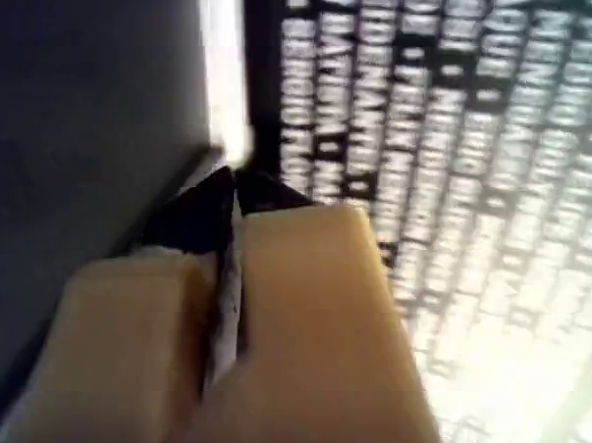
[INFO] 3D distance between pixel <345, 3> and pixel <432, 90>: 5.6 inches
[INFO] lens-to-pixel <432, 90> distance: 23.0 inches
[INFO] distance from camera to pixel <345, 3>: 21.7 inches
